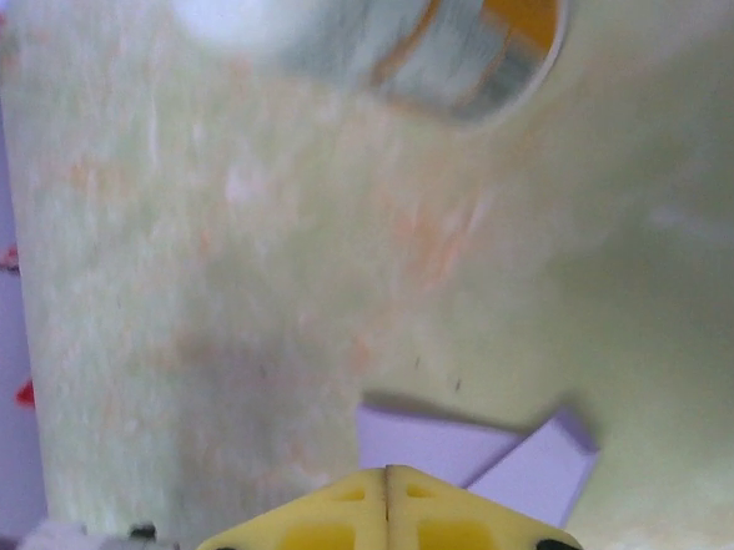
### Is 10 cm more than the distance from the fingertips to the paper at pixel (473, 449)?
Yes.

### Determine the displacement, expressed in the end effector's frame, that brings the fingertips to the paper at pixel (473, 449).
2.8 cm right, 3.2 cm down, 4.7 cm forward.

